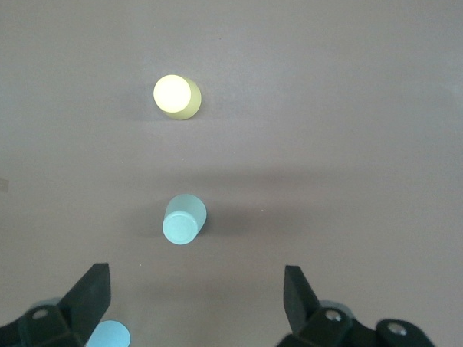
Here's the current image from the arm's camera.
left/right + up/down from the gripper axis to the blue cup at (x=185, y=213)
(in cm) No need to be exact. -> Move the gripper 4 cm left and 5 cm down.
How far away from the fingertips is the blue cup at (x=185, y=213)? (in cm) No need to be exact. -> I estimate 31 cm.
